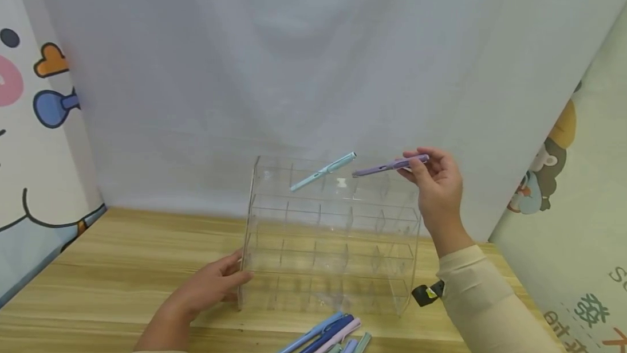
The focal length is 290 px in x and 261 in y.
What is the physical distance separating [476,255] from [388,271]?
29.6cm

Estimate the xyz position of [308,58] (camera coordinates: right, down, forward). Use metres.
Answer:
(-0.008, -0.257, 0.582)

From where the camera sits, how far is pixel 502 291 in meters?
0.34

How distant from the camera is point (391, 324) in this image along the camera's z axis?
533 mm

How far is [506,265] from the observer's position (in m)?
0.66

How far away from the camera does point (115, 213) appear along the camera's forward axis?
74.0 cm

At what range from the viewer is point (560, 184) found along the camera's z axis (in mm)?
612

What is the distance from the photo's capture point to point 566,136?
1.953ft

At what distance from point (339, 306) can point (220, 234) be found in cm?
33.1

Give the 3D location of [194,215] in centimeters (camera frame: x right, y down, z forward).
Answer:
(-28.3, 10.2, 72.2)

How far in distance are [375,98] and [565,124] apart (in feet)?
1.37

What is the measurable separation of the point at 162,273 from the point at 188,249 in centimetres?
7.0

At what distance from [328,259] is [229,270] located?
0.23m

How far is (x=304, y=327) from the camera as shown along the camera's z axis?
0.52 m

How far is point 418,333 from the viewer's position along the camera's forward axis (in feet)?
1.70

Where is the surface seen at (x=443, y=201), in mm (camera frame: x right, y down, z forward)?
(182, 39, 395)

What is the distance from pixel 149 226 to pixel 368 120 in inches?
22.69

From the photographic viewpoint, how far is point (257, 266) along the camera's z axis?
0.64 metres
